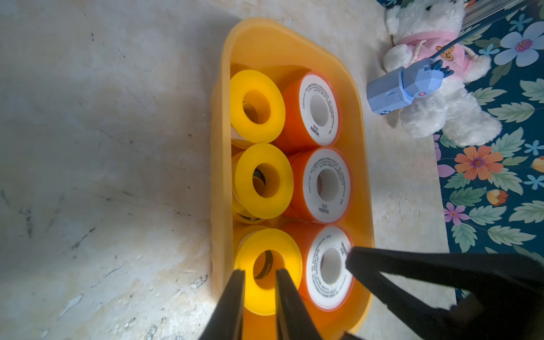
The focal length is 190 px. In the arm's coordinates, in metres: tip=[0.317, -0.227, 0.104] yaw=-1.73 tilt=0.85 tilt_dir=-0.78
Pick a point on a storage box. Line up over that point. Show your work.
Storage box: at (357, 141)
Where the gripper would land: (208, 248)
Offset right in the image ≈ 0.136 m
Offset up in the image ≈ 0.098 m
Image right, in the arm's axes = (cos(yaw), sin(yaw)) = (cos(-1.73), sin(-1.73)) = (-0.159, -0.987)
Image up, in the arm's axes = (-sin(yaw), cos(yaw)) = (0.987, -0.159)
Move = offset right · image right + offset up · image up = 0.136 · (-0.159, -0.987) + 0.098 · (0.987, -0.159) = (0.075, -0.150) m
Target = tip + move = (0.317, -0.227) + (0.075, -0.150) = (0.392, -0.377) m
Distance to move = √(0.075² + (-0.150)²) = 0.168 m
Lined up already (within 0.02 m)? 0.168 ≥ 0.02, so no
